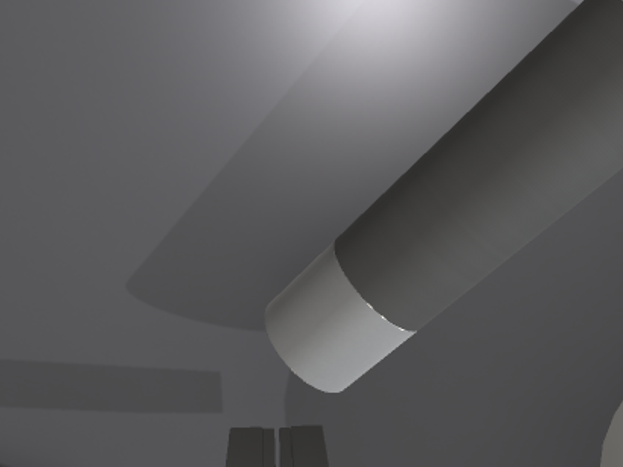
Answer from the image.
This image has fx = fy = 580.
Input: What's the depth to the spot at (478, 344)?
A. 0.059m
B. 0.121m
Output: B. 0.121m
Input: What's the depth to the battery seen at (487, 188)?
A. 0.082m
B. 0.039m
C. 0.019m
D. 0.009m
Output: A. 0.082m
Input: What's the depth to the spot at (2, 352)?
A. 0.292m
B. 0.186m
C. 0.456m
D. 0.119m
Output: D. 0.119m
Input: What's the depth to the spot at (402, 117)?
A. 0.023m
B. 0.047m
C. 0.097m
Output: C. 0.097m
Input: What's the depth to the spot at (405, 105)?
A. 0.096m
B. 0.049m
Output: A. 0.096m
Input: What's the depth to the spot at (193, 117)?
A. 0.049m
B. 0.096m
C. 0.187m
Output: B. 0.096m
